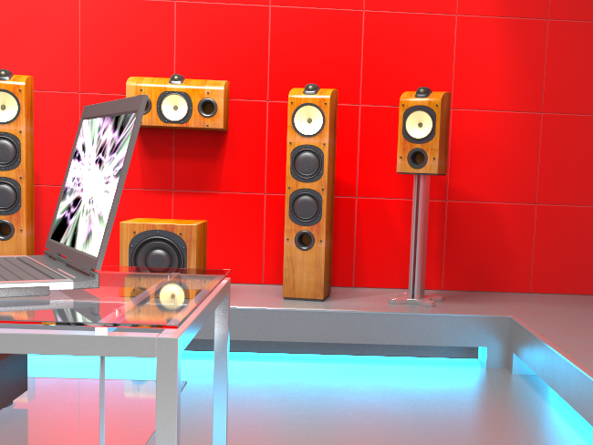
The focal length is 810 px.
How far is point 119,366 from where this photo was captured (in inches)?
141

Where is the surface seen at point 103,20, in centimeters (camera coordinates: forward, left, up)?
(443, 101, 106)

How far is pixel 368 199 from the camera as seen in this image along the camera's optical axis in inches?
175

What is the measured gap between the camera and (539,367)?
3.14m

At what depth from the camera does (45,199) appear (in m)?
4.50

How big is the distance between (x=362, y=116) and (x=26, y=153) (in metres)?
1.71

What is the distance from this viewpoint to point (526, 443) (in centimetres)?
262

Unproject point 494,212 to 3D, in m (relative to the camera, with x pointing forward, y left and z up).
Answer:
(4.42, -1.10, 0.06)

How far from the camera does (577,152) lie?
14.4 ft

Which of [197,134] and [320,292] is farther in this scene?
[197,134]

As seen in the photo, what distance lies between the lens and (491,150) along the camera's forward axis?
14.5ft

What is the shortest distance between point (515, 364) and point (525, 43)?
1.81 metres

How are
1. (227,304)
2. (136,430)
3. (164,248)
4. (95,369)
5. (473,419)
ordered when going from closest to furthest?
(136,430), (227,304), (473,419), (95,369), (164,248)

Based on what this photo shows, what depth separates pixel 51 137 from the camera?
4480mm

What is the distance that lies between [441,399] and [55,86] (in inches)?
105

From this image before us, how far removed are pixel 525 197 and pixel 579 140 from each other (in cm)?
43

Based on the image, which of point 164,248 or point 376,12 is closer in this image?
point 164,248

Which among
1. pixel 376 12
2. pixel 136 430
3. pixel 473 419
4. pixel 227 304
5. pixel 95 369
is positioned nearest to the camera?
pixel 136 430

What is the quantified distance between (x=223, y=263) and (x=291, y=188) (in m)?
0.78

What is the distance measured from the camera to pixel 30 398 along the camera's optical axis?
1.38 m

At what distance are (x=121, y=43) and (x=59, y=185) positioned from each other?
831 mm

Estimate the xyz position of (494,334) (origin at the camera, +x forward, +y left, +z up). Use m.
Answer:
(3.67, -0.91, -0.52)

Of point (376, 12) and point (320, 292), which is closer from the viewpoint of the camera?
point (320, 292)
